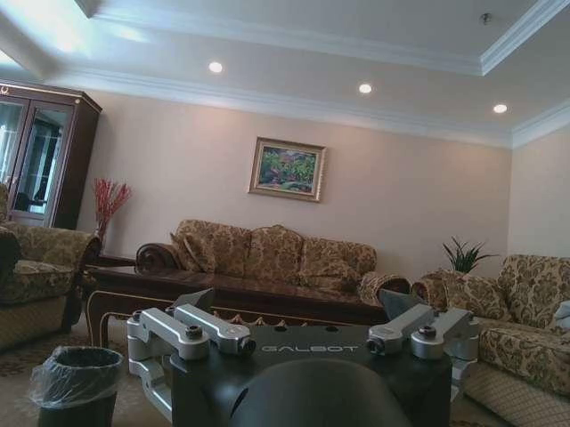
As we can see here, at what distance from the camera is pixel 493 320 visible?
225.2 cm

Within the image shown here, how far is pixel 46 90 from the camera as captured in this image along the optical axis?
11.335 feet

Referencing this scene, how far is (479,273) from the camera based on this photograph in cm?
381.0

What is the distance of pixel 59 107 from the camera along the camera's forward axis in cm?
348.5

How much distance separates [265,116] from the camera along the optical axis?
13.211 ft

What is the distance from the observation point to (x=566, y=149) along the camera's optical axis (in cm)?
334.1

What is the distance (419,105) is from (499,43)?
3.395ft

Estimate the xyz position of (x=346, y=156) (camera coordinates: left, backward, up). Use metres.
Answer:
(-0.758, -4.007, 0.696)

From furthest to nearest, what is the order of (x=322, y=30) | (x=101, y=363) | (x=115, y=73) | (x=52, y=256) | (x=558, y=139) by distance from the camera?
(x=115, y=73) > (x=558, y=139) > (x=322, y=30) > (x=52, y=256) > (x=101, y=363)

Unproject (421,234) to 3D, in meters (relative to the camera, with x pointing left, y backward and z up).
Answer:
(-1.588, -3.920, -0.202)

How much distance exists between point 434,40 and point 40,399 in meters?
3.425

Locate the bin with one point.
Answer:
(76,385)

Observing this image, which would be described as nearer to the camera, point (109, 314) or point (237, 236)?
point (109, 314)

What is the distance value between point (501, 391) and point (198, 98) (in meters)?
3.804

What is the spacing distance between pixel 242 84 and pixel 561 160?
10.985ft

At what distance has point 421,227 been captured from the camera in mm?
3931

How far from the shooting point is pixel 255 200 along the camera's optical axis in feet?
12.782

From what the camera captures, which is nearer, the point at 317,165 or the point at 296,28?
the point at 296,28
